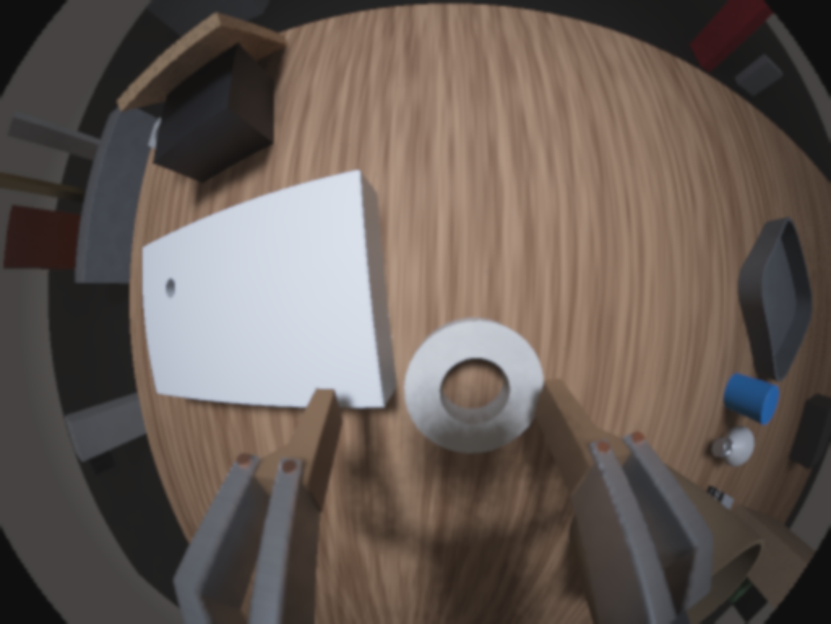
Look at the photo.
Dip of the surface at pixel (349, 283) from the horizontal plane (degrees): 0
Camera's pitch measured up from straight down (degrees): 8
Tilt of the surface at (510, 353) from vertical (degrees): 90
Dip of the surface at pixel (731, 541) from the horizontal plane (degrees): 90
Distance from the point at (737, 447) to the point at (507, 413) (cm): 19.7
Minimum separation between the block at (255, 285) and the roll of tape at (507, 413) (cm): 0.7
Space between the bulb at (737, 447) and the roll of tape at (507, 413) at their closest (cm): 16.5
